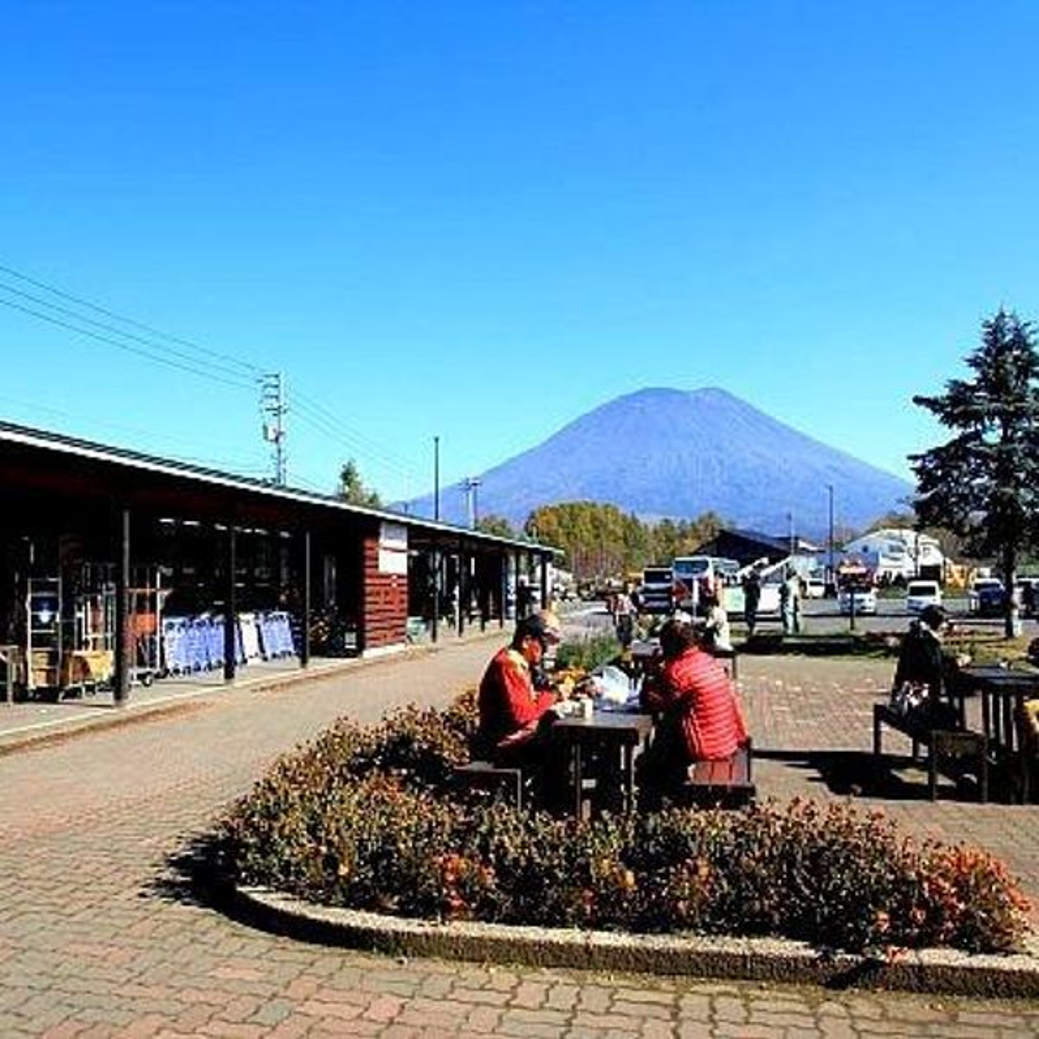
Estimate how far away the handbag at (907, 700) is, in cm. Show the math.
Edges: (890, 696), (929, 695)
Actual size ≈ 31.4 cm
Size in pixels = √((929 − 890)² + (696 − 695)²) = 39 px
Focal length ≈ 1320 px
Distance = focal length × actual size / size in pixels = 1320 × 31.4 / 39 = 1062.8 cm
